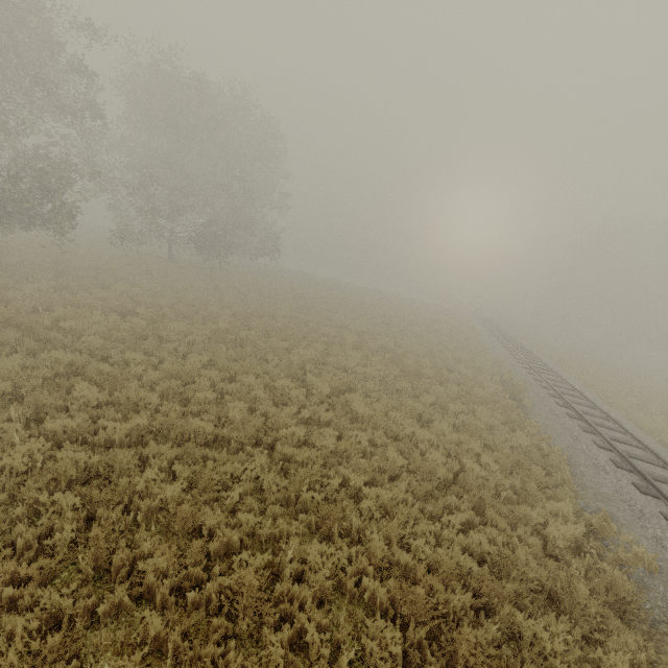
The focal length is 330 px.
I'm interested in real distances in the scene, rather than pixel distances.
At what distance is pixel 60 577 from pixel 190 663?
84.2 inches

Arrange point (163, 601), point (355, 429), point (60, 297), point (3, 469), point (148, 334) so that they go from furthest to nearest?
point (60, 297) > point (148, 334) > point (355, 429) > point (3, 469) > point (163, 601)

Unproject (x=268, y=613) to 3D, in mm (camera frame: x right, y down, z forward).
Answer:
(-876, 3749, 4484)

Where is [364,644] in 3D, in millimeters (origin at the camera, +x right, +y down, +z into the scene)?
(417, 4209, 4527)

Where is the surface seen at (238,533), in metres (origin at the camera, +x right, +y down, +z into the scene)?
(-1.55, 3.24, 5.41)

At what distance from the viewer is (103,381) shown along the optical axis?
8477 mm

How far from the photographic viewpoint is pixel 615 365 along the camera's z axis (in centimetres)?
3052

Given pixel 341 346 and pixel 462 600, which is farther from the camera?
pixel 341 346

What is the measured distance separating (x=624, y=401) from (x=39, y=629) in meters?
25.4

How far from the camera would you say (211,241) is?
28578 mm

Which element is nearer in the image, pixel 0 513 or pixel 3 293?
pixel 0 513

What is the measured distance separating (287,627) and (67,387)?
7.23m

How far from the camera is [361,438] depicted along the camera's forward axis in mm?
8578

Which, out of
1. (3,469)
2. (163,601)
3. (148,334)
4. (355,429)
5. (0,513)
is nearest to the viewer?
(163,601)

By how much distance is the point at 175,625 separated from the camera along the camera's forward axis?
12.6 feet

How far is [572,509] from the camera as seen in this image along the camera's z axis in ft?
26.2

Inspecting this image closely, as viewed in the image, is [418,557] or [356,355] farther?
[356,355]

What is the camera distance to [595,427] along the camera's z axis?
12.4m

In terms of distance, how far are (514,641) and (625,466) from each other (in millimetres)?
7990

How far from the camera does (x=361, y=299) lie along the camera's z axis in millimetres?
34375

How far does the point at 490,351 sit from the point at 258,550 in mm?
22796

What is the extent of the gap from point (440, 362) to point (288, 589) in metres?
14.7
